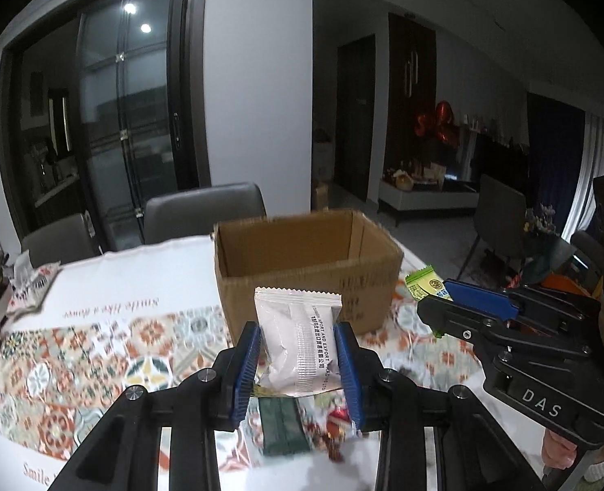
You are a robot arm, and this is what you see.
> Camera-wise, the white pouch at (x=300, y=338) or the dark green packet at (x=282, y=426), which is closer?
The closer one is the white pouch.
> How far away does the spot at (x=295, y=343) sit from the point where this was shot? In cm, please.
10.3 centimetres or so.
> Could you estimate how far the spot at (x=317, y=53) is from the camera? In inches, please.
The spot at (x=317, y=53) sits about 111.6 inches away.
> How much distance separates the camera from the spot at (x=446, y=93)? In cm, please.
216.7 centimetres.
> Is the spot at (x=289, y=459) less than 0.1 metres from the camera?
Nope.
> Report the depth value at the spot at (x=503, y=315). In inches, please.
It's 4.4 inches away.
